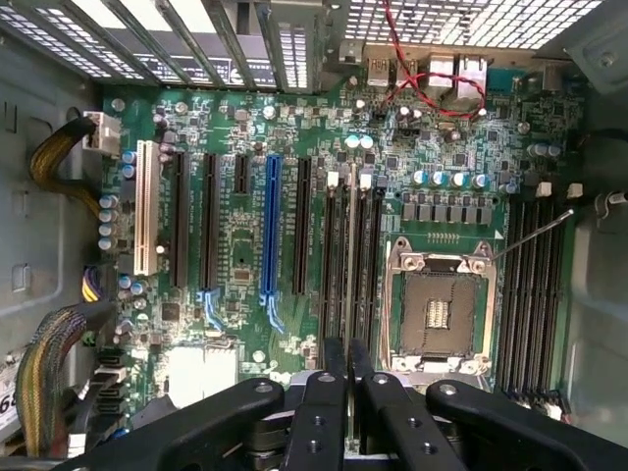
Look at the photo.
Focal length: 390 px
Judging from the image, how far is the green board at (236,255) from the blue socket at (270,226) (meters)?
Approximately 0.032 m.

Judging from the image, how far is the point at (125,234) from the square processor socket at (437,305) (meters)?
Approximately 0.215 m.

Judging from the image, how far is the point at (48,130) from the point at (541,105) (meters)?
Approximately 0.307 m.

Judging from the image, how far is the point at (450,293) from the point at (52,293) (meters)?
Approximately 0.250 m.

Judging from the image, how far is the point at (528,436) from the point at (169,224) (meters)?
Approximately 0.230 m.

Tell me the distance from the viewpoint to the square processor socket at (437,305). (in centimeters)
Approximately 26.3 cm.

